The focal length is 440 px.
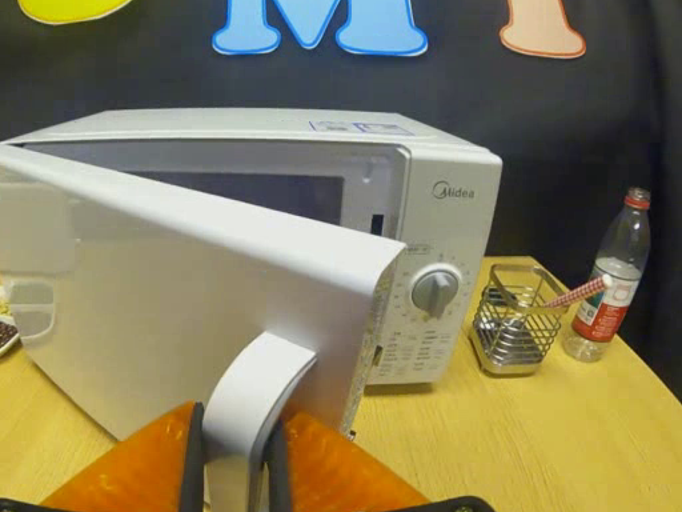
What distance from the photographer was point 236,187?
0.30m

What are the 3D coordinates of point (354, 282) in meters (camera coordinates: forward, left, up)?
(0.118, -0.004, -0.008)

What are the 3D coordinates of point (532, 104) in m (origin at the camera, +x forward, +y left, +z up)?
(0.634, -0.331, 0.272)

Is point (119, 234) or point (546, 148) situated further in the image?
point (546, 148)

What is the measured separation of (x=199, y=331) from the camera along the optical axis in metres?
0.16

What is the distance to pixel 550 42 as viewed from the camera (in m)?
0.59

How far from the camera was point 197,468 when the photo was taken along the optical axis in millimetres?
98

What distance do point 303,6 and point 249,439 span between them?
2.293 feet

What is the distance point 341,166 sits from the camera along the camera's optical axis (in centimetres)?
30.9

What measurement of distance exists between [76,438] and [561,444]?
0.42m

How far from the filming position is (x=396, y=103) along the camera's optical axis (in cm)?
65.8

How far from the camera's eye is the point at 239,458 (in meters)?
0.12

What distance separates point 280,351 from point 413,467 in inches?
9.90

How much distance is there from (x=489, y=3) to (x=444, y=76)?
181mm

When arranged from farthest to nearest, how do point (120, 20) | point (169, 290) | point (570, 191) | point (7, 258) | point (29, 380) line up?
point (570, 191), point (120, 20), point (29, 380), point (7, 258), point (169, 290)

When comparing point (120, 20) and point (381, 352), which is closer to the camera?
point (381, 352)

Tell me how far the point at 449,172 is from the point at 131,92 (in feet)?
1.93

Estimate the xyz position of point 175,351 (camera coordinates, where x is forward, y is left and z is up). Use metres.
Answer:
(0.170, 0.068, -0.047)

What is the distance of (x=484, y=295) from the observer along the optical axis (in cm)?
47.5

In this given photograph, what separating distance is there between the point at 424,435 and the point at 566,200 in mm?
555

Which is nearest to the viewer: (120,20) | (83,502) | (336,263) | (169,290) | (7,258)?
(83,502)

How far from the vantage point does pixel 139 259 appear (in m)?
0.16

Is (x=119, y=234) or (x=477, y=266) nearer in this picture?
(x=119, y=234)
